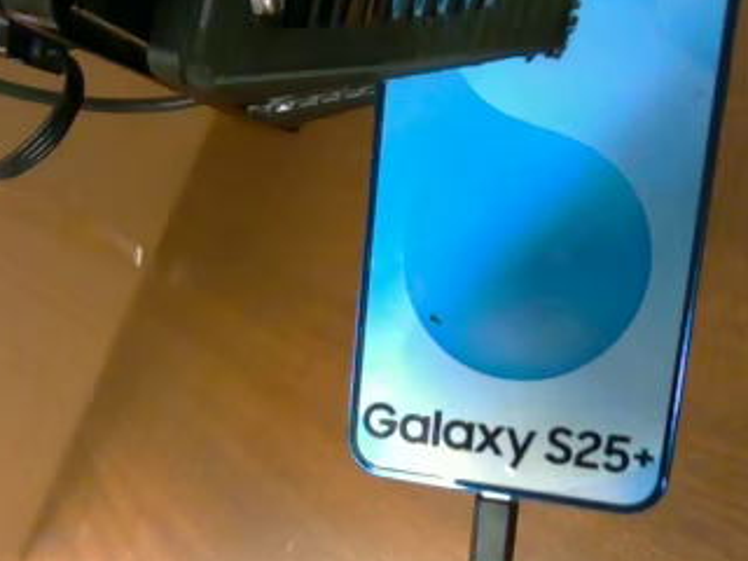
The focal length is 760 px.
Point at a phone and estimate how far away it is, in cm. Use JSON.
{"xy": [545, 155], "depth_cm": 16.7}
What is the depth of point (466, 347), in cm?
17.7
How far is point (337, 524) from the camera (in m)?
0.46
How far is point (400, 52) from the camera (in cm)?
16.1
